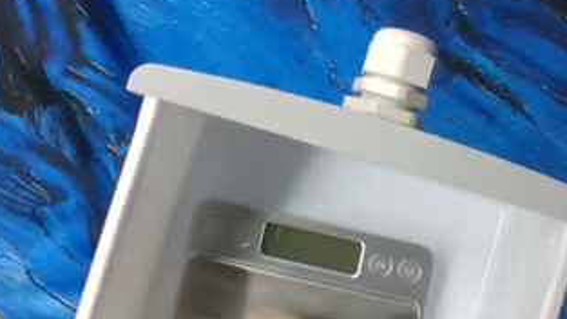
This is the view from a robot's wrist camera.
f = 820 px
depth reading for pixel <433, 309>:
34.9 centimetres
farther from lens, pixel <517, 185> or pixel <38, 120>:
pixel <38, 120>
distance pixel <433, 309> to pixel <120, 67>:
22.0 centimetres
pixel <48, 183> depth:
47.0 centimetres
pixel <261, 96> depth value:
27.6 centimetres
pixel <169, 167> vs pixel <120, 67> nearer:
pixel <169, 167>
